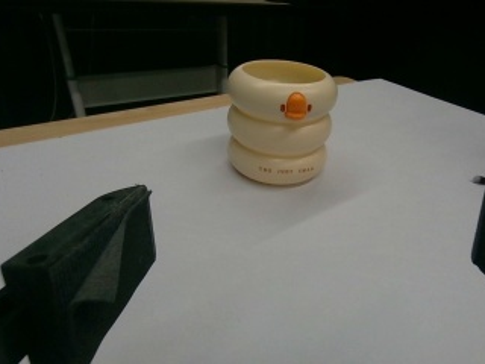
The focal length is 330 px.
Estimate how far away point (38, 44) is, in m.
1.337
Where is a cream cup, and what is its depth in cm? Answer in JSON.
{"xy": [281, 116], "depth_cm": 27.4}
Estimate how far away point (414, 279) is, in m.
0.235
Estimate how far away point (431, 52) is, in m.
1.155
